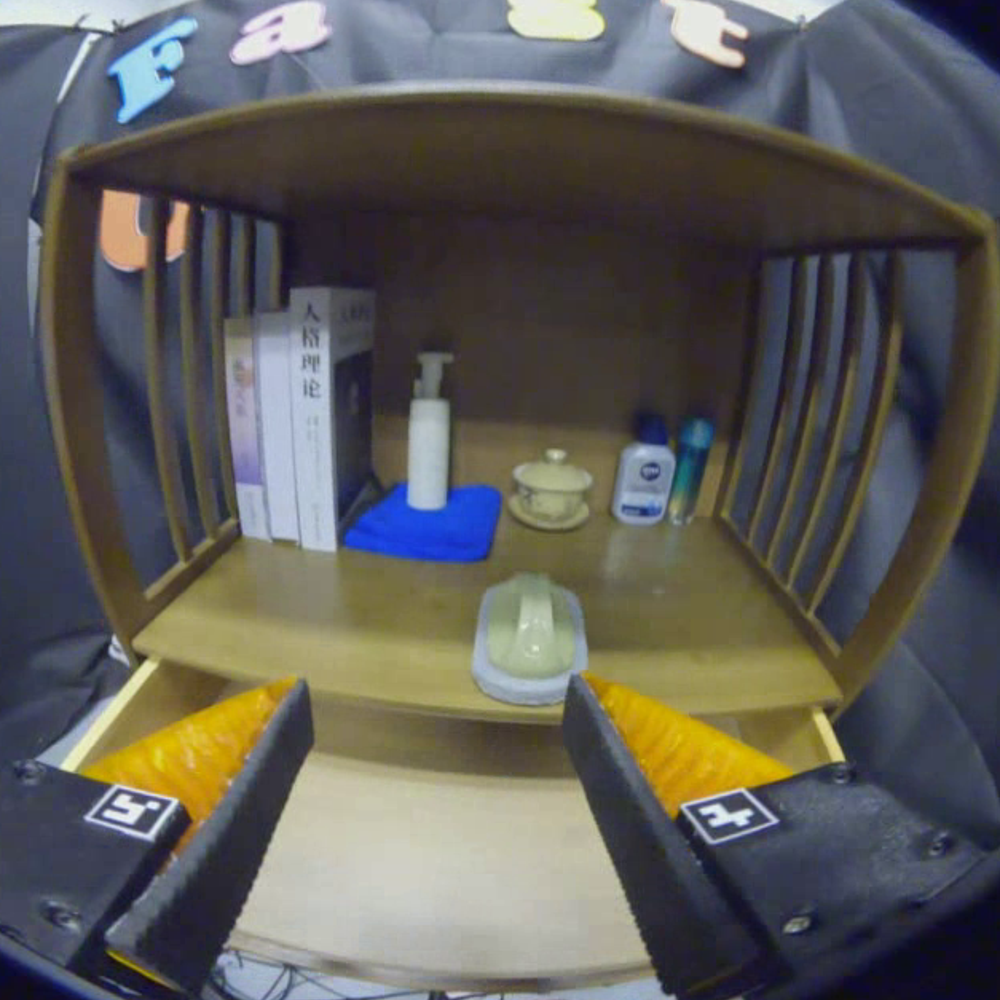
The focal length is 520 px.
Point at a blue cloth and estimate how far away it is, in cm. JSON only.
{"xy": [439, 536], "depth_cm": 48.0}
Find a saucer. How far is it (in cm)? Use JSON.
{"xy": [544, 523], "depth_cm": 52.4}
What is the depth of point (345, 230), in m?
0.500
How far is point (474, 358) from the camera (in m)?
0.544
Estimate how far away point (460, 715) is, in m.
0.291
